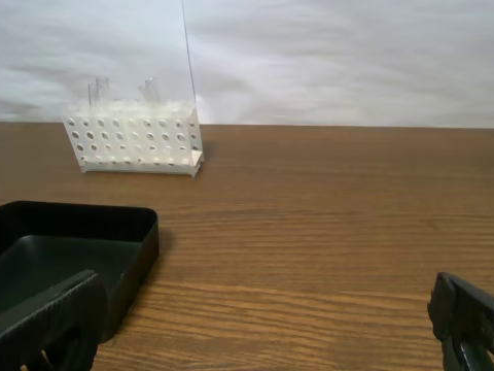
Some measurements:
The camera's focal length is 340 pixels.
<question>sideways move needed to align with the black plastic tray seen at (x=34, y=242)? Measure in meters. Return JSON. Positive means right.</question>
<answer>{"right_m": -0.260}</answer>
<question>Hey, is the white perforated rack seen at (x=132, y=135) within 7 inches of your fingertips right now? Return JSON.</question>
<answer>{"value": false}</answer>
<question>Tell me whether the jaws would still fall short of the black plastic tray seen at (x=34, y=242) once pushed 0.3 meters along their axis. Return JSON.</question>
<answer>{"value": false}</answer>
